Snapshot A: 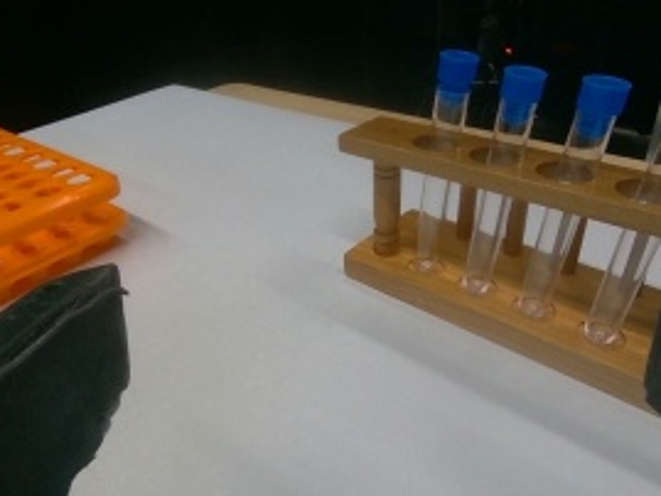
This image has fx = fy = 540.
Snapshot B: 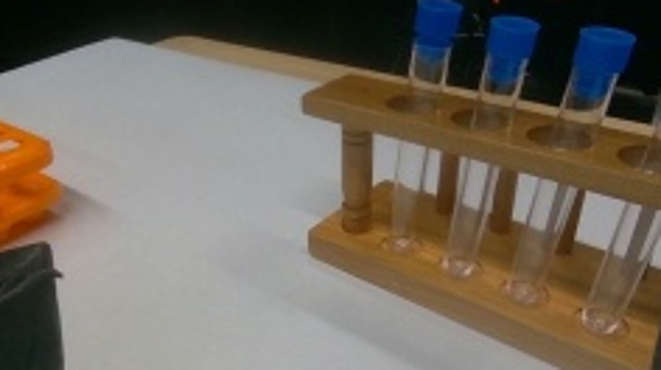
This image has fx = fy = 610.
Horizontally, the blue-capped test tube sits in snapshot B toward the right.
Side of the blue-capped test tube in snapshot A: right.
